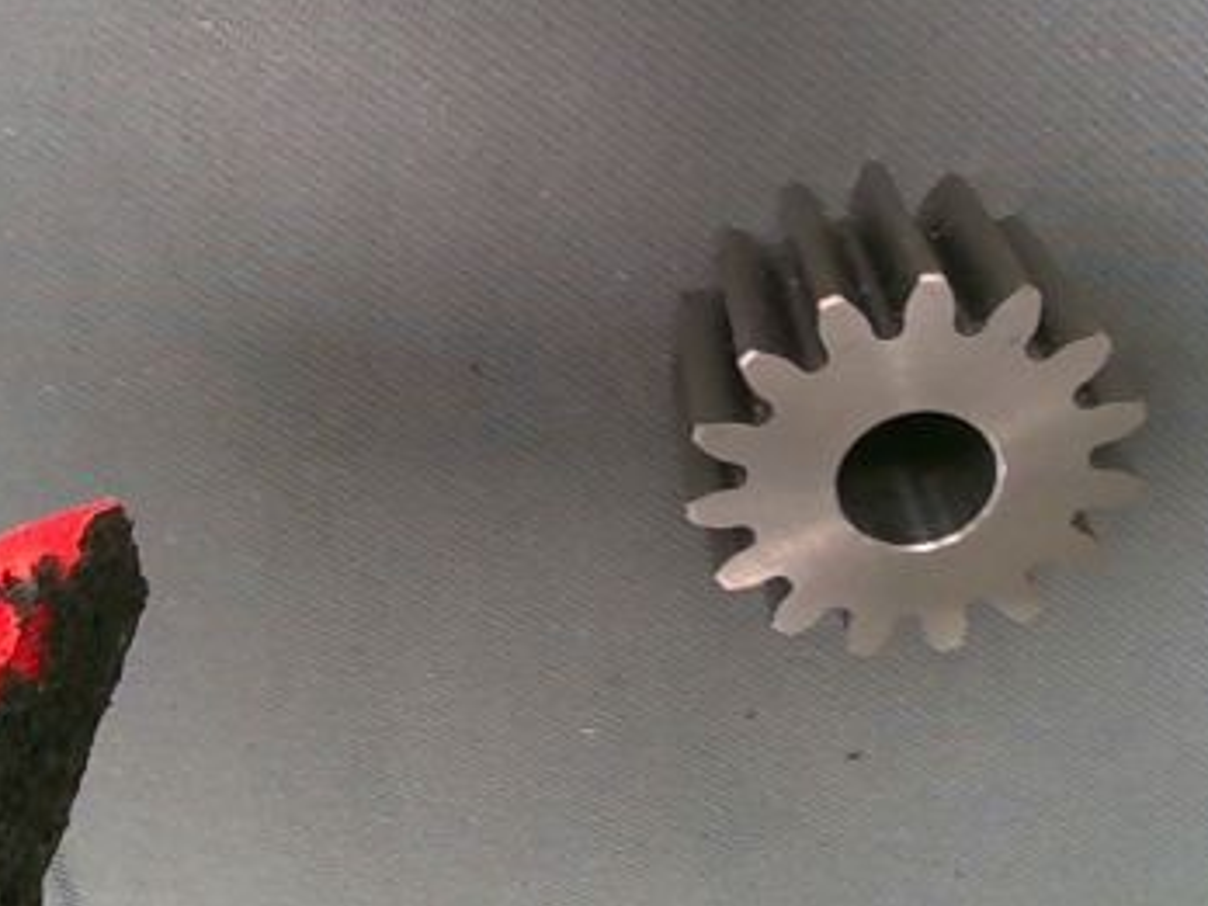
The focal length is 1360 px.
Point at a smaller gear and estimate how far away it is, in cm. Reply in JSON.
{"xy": [907, 463], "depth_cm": 13.1}
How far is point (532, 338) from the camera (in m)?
0.14
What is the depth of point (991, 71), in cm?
13.3
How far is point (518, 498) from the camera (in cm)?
15.3
